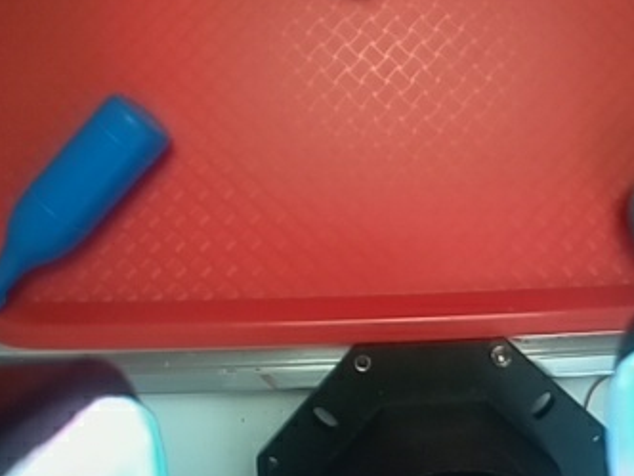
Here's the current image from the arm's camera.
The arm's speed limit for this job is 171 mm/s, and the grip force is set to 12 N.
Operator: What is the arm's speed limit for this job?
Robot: The arm's speed limit is 171 mm/s.
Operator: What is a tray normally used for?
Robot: A tray is normally used for holding or carrying items.
Operator: distance camera the spot at pixel (476, 314)
(Unit: cm) Reply in plain English.
Robot: The spot at pixel (476, 314) lies at roughly 26.5 centimeters from the camera.
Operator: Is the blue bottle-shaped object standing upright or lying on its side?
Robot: It is lying on its side.
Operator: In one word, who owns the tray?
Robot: Unknown
